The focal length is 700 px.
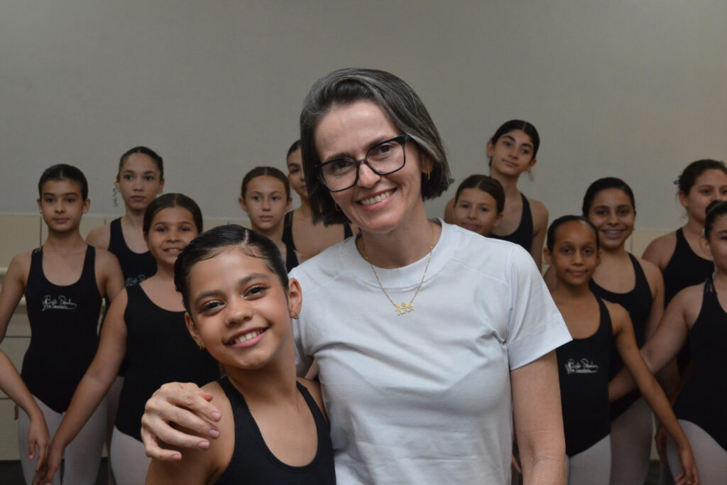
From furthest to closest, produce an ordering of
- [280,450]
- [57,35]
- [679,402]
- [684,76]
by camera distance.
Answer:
[684,76] > [57,35] > [679,402] > [280,450]

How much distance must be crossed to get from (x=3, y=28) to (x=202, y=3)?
1.15 meters

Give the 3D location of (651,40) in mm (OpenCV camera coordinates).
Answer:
(2022, -1421, 4930)

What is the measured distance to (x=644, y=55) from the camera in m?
4.91

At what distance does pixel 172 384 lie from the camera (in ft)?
3.46

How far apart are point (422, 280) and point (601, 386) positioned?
1.67 metres

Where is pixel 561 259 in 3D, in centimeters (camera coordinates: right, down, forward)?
(81, 7, 288)

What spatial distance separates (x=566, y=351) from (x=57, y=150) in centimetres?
311

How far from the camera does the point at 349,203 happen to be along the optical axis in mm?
1252

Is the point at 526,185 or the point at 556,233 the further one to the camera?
the point at 526,185

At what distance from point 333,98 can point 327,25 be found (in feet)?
11.4

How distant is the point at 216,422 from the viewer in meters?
1.15

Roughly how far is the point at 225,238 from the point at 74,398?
133 cm

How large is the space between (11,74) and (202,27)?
3.73 ft

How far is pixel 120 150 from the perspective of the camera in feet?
13.8

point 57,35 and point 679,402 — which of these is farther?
point 57,35

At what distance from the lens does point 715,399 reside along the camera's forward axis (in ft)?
8.32

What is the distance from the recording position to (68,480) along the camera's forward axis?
2.74 metres

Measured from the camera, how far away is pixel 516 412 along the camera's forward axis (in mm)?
1281

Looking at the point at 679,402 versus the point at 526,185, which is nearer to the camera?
the point at 679,402

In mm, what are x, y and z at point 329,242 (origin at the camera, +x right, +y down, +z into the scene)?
(-169, 0, 3439)

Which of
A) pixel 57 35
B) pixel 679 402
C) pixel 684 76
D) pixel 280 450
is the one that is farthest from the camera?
pixel 684 76

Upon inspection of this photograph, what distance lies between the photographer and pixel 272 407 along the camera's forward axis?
1274 millimetres
